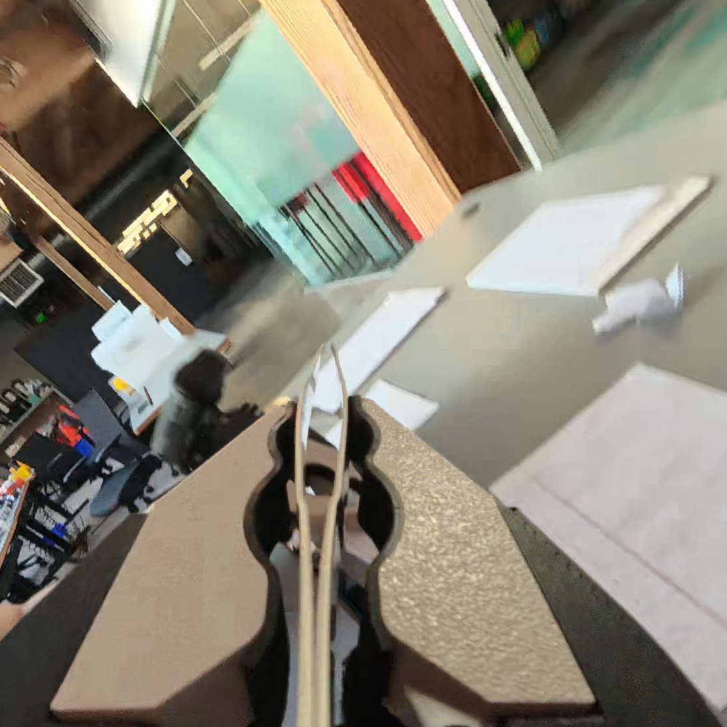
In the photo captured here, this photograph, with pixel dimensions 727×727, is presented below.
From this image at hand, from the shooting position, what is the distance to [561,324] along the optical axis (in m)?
0.464

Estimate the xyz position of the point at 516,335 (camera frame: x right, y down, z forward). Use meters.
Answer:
(0.132, -0.018, 0.495)

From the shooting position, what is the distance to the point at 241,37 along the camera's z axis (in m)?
3.757

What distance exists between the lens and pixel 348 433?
124 millimetres

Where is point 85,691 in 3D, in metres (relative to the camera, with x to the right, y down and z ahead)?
(-0.034, 0.041, 0.057)

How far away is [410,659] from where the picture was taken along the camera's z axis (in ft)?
0.211

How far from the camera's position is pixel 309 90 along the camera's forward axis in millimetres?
3617

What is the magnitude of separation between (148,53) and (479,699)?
540.7cm

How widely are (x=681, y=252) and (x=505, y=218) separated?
315 mm

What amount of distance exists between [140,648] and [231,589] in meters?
0.015

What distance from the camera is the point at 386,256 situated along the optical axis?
16.007 feet

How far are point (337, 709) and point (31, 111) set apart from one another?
235.01 inches

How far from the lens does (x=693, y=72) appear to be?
3639mm

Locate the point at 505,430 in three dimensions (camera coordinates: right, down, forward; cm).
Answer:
(10.2, 5.5, 40.0)

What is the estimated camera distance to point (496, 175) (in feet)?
3.765

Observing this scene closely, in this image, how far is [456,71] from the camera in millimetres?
1097
